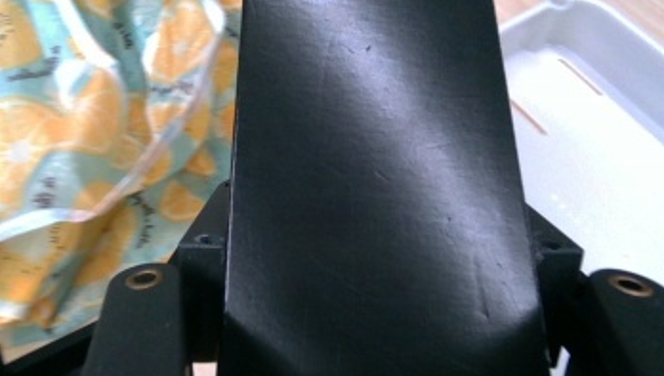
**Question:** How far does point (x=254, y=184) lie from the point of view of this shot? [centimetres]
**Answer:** approx. 7.1 centimetres

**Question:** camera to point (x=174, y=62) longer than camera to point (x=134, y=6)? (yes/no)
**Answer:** no

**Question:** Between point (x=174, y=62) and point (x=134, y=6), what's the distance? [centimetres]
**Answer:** approx. 8.1 centimetres

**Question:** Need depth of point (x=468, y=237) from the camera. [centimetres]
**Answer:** approx. 7.1 centimetres

